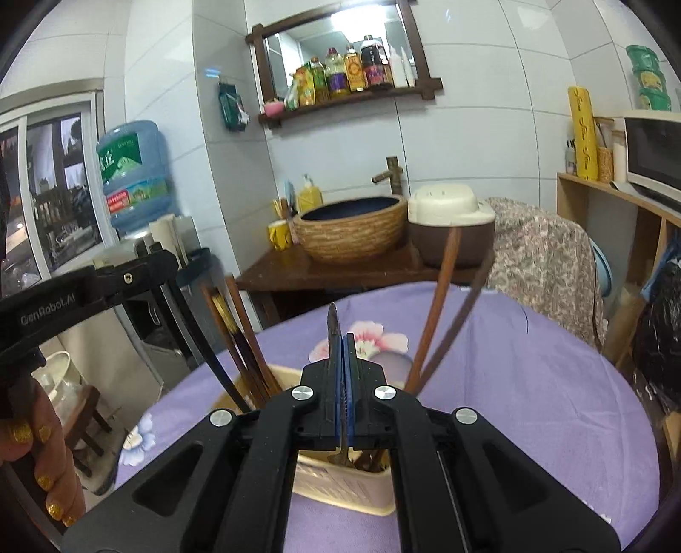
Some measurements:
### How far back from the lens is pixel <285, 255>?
0.985 m.

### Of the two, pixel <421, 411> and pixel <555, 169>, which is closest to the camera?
Pixel <421, 411>.

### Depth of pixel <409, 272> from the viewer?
0.662 m.

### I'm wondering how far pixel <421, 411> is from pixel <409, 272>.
0.613 m.

